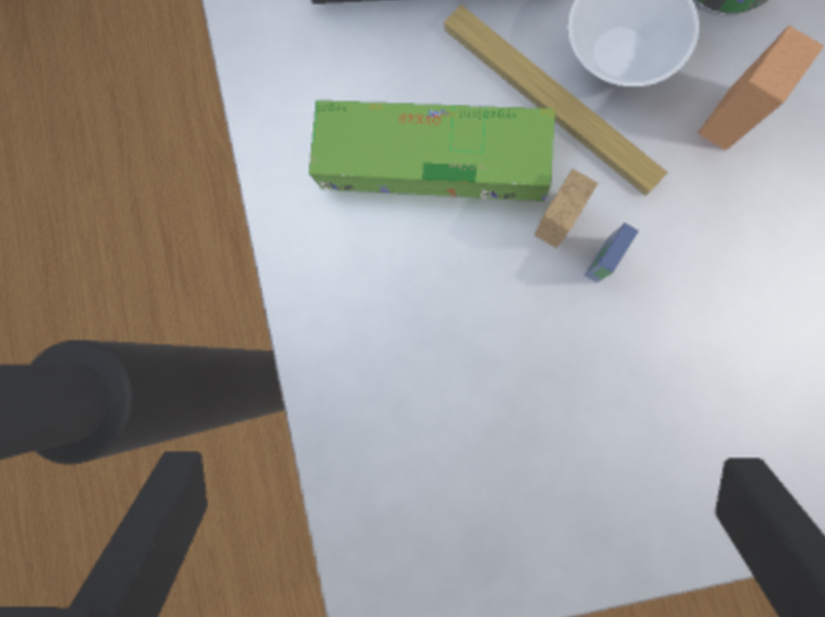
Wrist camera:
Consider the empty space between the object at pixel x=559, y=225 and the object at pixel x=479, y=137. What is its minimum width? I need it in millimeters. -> 6
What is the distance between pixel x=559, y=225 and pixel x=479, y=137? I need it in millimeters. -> 86
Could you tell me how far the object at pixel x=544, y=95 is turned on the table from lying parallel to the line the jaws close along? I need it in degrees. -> 43
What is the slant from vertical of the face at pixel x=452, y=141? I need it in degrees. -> 90
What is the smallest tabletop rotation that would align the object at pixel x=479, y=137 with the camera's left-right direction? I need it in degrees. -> 4
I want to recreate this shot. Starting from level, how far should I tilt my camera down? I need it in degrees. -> 83
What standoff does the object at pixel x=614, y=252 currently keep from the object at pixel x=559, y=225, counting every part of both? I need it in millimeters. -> 26
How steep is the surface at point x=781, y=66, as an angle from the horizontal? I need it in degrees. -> 0
